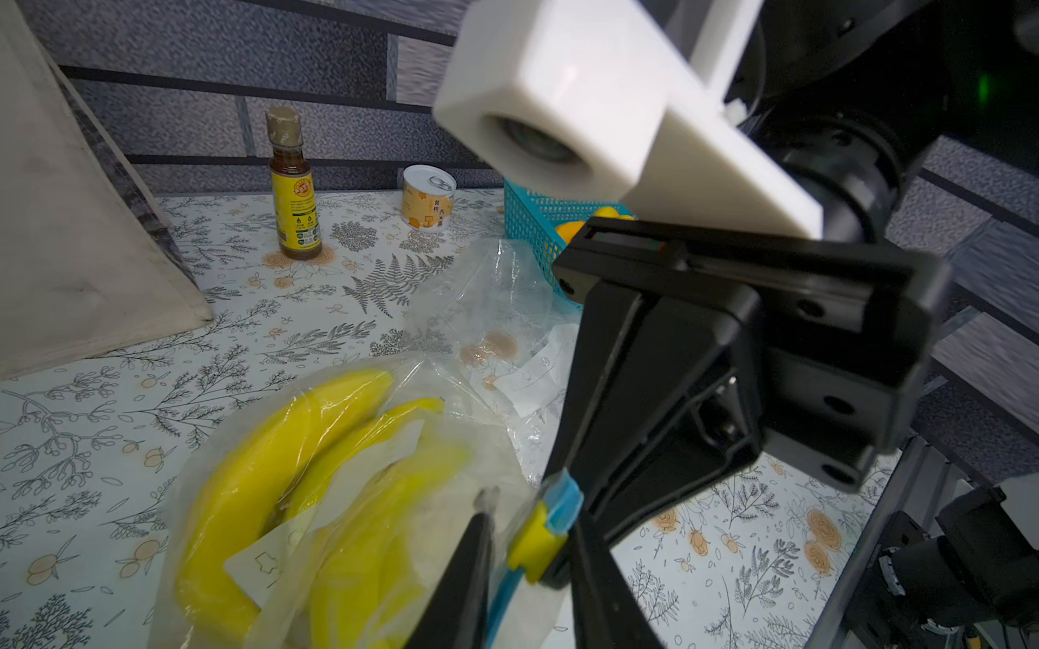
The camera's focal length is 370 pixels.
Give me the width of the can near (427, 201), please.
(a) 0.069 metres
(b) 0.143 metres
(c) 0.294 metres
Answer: (a) 0.069 metres
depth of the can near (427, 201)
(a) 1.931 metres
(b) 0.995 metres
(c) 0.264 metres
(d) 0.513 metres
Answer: (d) 0.513 metres
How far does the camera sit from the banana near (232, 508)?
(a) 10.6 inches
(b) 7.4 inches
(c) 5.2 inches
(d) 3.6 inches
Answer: (b) 7.4 inches
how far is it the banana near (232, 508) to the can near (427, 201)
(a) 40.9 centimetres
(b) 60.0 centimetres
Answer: (a) 40.9 centimetres
